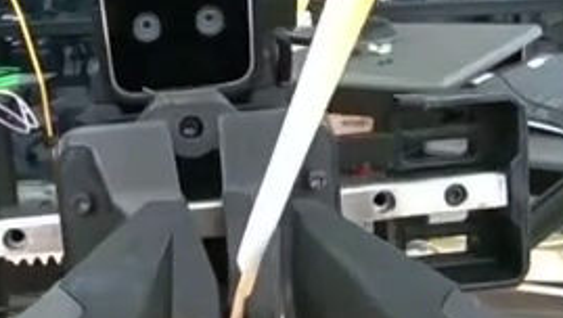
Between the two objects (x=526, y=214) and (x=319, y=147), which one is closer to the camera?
(x=319, y=147)

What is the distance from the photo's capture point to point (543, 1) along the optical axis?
3610mm

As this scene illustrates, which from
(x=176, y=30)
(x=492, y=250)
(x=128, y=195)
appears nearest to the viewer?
(x=128, y=195)

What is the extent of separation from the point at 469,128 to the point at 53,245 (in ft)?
0.401

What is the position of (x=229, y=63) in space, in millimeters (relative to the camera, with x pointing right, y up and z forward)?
(-16, 28, 199)

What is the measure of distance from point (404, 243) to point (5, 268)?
0.114 m

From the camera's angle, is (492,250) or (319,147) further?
(492,250)

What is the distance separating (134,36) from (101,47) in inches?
0.40

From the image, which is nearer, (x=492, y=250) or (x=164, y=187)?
(x=164, y=187)

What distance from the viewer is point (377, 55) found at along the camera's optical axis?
3.753 feet

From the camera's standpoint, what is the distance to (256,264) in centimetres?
11.3

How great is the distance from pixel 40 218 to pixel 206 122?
0.052 m

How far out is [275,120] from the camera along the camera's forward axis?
0.168 metres

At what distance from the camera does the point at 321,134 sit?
6.65 inches

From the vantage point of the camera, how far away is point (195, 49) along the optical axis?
0.641ft

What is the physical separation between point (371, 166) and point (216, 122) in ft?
0.154

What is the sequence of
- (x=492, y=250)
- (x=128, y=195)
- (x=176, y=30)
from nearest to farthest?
(x=128, y=195) → (x=176, y=30) → (x=492, y=250)

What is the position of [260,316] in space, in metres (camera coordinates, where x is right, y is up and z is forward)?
(-0.004, -0.026, 0.116)

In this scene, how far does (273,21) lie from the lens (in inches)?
7.79

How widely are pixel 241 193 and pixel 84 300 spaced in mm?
85

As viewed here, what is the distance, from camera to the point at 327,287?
9.0 cm

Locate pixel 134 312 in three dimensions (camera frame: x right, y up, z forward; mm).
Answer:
(-15, -15, 67)

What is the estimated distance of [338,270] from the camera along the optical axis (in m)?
0.085
